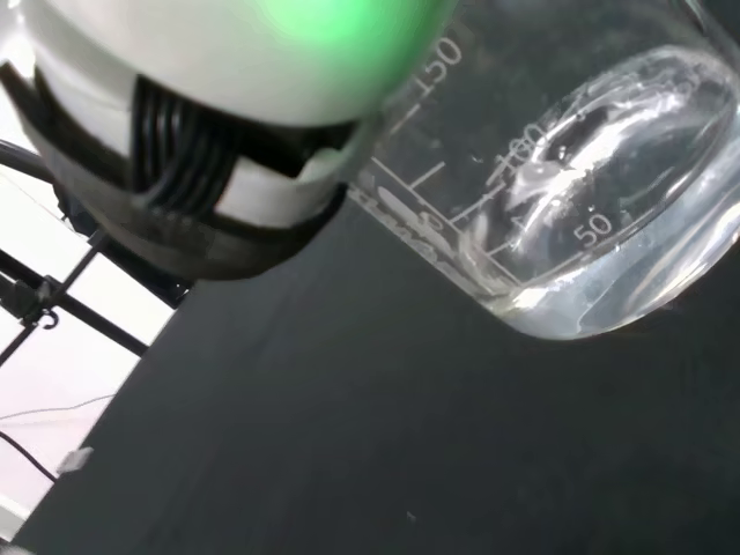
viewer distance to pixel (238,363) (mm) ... 421
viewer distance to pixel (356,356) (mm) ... 316
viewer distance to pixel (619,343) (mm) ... 203
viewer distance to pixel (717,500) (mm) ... 151
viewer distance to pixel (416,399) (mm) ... 258
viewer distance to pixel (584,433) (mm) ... 190
